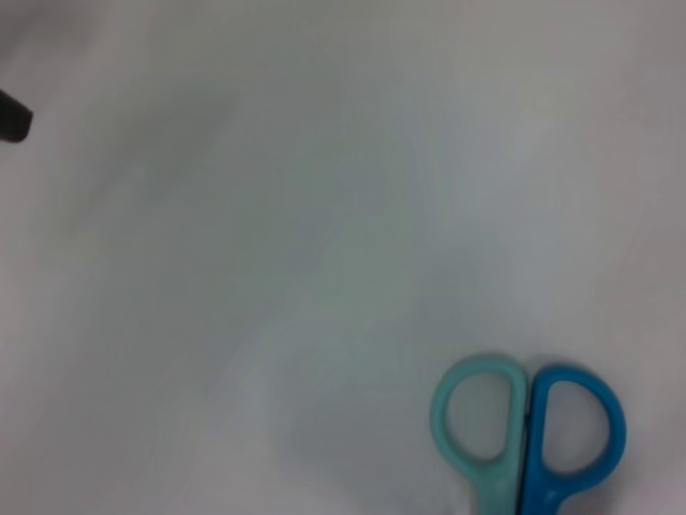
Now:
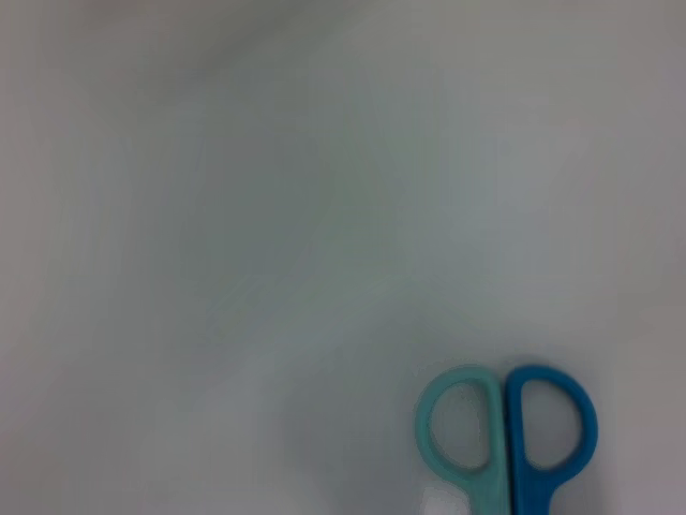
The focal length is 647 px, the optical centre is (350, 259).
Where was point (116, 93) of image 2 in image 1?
[12, 157]
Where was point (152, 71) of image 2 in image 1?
[39, 126]
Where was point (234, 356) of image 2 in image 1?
[174, 389]
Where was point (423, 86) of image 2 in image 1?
[298, 76]
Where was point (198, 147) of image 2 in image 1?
[97, 191]
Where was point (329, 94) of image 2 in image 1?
[208, 108]
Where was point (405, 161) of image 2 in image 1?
[296, 158]
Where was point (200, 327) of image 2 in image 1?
[138, 368]
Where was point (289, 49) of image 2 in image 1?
[161, 71]
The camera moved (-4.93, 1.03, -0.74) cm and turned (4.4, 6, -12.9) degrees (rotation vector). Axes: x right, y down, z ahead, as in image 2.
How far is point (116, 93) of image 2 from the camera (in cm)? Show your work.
In image 1: (12, 157)
Lens distortion: small
Without the rotation = (12, 157) rotated by (-4.4, -6, 12.9) degrees = (-45, 119)
Disparity in x = -45 - 116 = -161 px
Pixels from centre = -45 - 350 = -395 px
Depth = (focal length * move right - pixels from centre * move ahead) / disparity = (647 * (-4.93) - (-395) * (-0.74)) / (-161) = (-3189.71 - 292.3) / (-161) = -3482.01 / (-161) = 21.6 cm
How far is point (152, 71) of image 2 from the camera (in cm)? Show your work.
In image 1: (39, 126)
Lens distortion: small
Without the rotation = (39, 126) rotated by (-4.4, -6, 12.9) degrees = (-8, 95)
Disparity in x = -8 - 152 = -160 px
Pixels from centre = -8 - 350 = -358 px
Depth = (focal length * move right - pixels from centre * move ahead) / disparity = (647 * (-4.93) - (-358) * (-0.74)) / (-160) = (-3189.71 - 264.92) / (-160) = -3454.63 / (-160) = 21.6 cm
